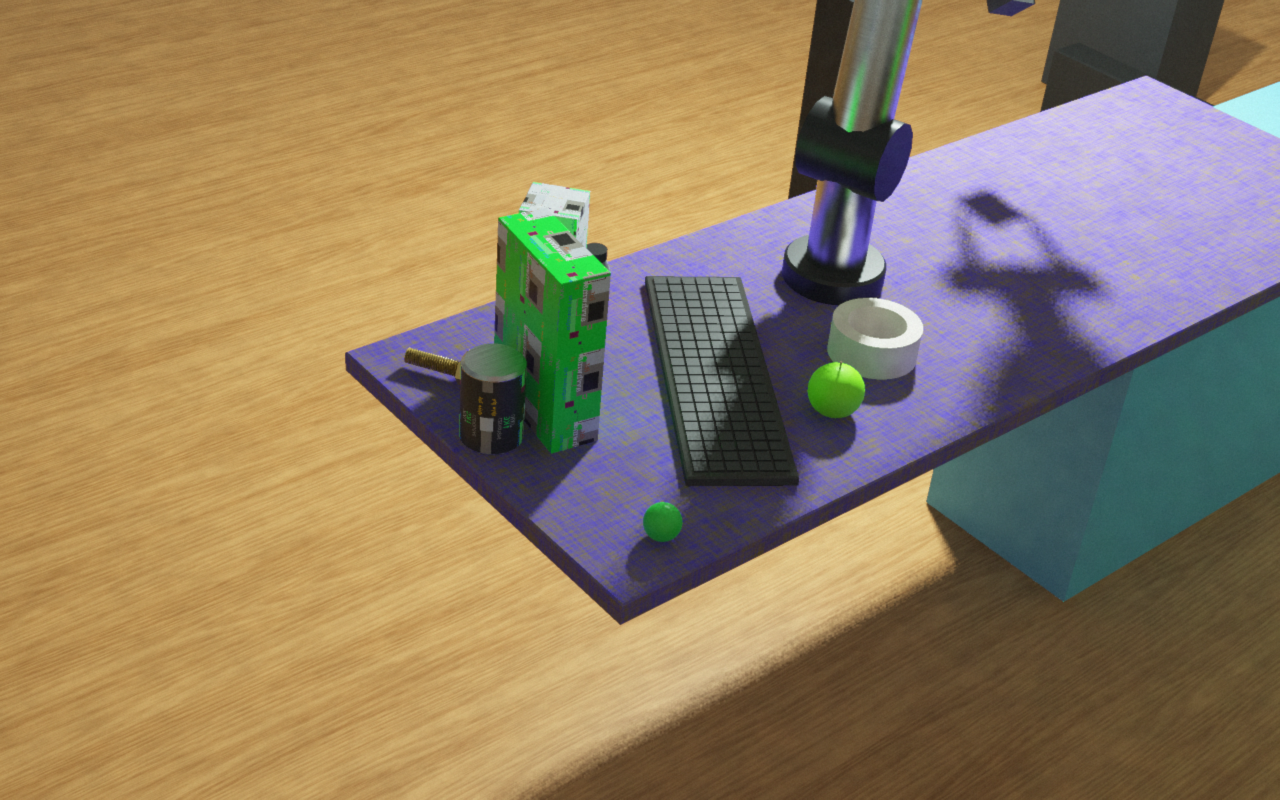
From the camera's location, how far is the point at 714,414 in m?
1.986

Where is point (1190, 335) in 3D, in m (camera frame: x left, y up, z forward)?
(-0.749, 0.088, 2.278)

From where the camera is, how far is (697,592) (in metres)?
2.842

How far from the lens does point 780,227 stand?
2.399 meters

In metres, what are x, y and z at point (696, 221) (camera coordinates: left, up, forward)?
(-0.131, 0.413, 3.879)

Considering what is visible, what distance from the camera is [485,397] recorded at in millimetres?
1864

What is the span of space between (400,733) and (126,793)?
0.401 meters

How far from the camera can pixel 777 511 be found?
1874 mm

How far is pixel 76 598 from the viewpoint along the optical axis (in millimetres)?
2715

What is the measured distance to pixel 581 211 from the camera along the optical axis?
6.434 ft

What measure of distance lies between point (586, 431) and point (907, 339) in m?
0.442

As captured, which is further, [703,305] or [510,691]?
[510,691]

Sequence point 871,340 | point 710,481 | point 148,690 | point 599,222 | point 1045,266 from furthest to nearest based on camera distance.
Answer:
point 599,222 → point 148,690 → point 1045,266 → point 871,340 → point 710,481

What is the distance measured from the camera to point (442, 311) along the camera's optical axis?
11.441 feet

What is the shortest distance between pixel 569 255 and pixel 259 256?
1920 mm

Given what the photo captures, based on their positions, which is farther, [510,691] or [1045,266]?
[510,691]

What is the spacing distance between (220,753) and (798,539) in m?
1.068
